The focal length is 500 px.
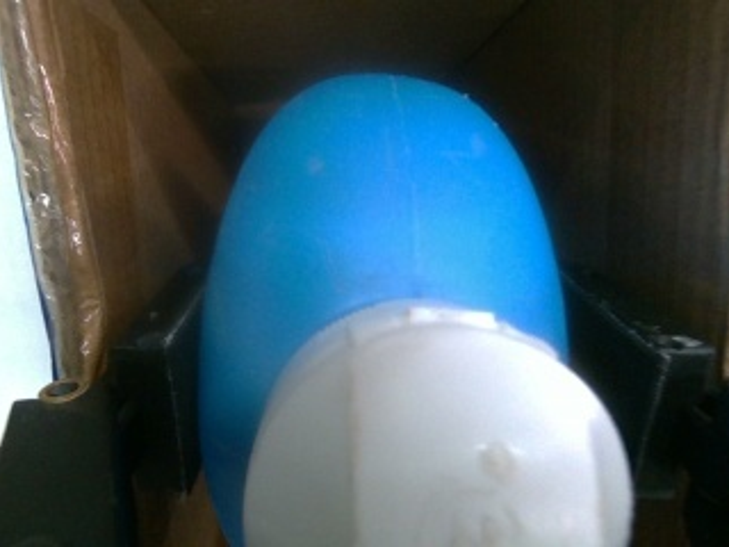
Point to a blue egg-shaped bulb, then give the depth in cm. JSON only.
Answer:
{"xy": [388, 240], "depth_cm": 6.8}

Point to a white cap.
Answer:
(438,438)

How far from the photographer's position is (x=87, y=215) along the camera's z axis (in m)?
0.07

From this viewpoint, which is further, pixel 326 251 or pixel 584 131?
pixel 584 131

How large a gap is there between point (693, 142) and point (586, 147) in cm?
2.8

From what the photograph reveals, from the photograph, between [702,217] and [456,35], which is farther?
[456,35]

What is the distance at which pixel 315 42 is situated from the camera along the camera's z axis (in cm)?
13.6

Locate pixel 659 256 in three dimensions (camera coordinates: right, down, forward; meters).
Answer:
(0.044, -0.003, 0.077)

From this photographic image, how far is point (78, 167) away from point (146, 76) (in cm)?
3.7

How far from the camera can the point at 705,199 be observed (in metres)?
0.08

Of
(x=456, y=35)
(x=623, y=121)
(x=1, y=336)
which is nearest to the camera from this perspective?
(x=623, y=121)

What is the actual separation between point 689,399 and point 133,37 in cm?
11.0

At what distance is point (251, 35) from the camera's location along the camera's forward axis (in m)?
0.13

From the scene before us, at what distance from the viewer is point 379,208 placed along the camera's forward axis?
0.07 metres

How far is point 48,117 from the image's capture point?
0.06 meters

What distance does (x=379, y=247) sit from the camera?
0.221 ft

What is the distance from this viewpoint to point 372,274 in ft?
0.22

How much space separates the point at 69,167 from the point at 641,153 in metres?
0.09

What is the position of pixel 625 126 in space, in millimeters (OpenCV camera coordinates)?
(47, -27, 92)
